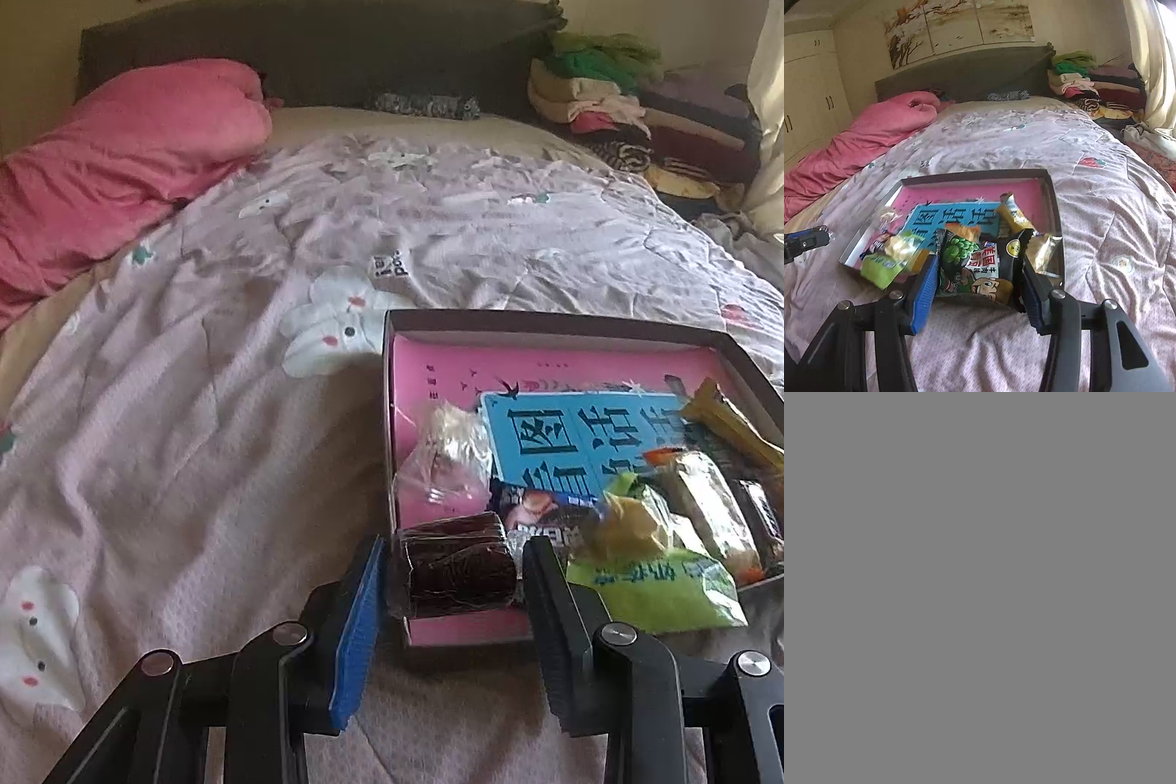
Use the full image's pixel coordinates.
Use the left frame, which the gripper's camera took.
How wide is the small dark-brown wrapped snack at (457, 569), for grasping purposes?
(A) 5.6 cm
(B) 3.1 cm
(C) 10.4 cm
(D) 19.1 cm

(B)

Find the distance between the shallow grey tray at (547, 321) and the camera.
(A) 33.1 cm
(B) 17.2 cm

(A)

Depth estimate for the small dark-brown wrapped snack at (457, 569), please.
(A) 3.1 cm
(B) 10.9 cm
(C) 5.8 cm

(B)

